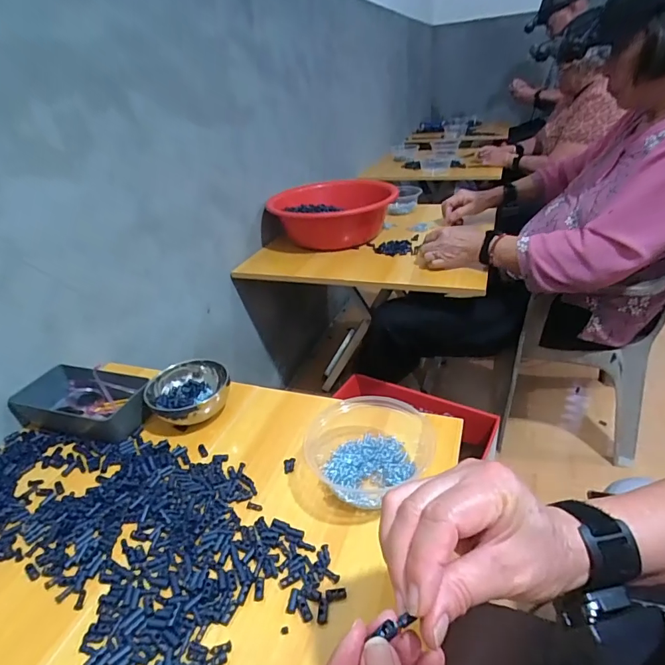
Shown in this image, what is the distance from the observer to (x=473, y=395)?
143.5cm

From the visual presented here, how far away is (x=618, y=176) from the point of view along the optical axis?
797mm

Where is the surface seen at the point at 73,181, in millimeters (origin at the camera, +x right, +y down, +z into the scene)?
(-396, -231, 646)

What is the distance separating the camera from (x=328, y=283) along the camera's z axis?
95.5 cm

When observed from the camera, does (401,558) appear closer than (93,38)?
Yes

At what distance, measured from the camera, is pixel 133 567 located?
1.347 ft

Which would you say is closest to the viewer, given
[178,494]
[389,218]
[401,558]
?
[401,558]

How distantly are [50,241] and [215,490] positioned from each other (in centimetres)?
45.1

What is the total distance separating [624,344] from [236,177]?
3.224 feet

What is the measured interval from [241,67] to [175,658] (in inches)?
45.88

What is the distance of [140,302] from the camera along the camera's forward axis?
0.804 metres

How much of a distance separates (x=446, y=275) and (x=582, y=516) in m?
0.703

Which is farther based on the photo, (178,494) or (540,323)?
(540,323)

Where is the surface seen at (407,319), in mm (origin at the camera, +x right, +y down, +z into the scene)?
(161, -28, 901)

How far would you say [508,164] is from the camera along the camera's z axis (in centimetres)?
167.4

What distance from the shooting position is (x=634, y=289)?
31.09 inches

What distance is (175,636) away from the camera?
0.354 m

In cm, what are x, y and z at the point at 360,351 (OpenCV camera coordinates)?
(6.9, 4.6, 103.2)

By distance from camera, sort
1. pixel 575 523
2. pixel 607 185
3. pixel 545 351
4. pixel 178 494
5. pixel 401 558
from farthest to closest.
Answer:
1. pixel 545 351
2. pixel 607 185
3. pixel 178 494
4. pixel 575 523
5. pixel 401 558

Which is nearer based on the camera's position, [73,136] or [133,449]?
[133,449]

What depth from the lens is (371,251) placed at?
1.056m

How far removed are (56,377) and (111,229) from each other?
0.263m

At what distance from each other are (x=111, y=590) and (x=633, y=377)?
3.387ft
